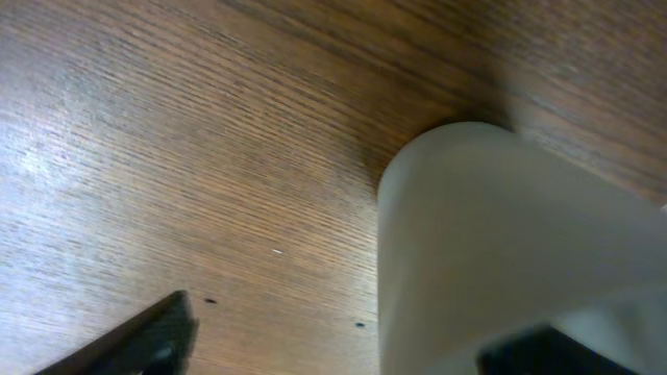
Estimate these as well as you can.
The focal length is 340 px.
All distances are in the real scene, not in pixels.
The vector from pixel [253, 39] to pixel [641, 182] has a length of 0.155 m.
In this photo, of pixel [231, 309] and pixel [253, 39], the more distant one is pixel [231, 309].
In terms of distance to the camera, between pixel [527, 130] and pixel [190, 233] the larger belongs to pixel [190, 233].
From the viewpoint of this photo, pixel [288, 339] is 0.180 m away.
